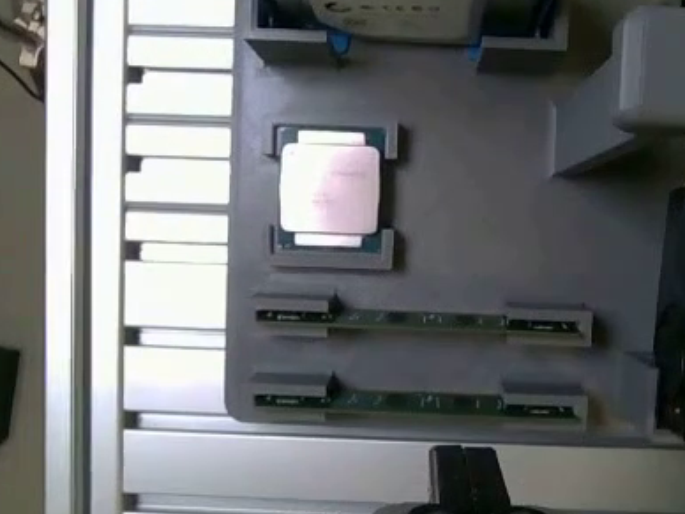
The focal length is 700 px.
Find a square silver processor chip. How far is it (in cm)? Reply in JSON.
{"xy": [327, 181], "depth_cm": 29.7}
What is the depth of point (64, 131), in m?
0.32
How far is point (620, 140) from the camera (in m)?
0.20
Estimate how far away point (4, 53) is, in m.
1.29
